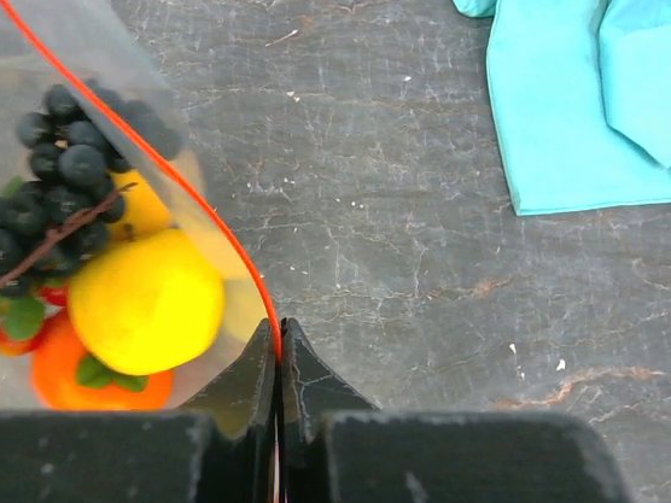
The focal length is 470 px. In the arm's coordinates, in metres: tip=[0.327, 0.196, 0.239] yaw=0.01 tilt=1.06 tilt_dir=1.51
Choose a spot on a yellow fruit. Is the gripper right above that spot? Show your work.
Yellow fruit: at (146, 302)
Going straight down, the gripper lands at: (244, 340)
Offset right in the picture ≈ -0.052 m
Offset up in the picture ≈ 0.014 m
Picture right, in the arm's axes = (cos(yaw), sin(yaw)) = (cos(0.01), sin(0.01)) = (1.000, 0.010)
Picture up, in the arm's axes = (-sin(yaw), cos(yaw)) = (-0.010, 1.000)
Move = offset right * picture right + offset up * picture up = -0.052 * (1.000, 0.010) + 0.014 * (-0.010, 1.000) = (-0.052, 0.013) m
Target = tip + move = (0.327, 0.196) + (-0.052, 0.013) = (0.275, 0.209) m
Length of the move = sqrt((-0.052)^2 + 0.013^2) = 0.054 m
Lined up (within 0.02 m)? 0.054 >= 0.02, so no
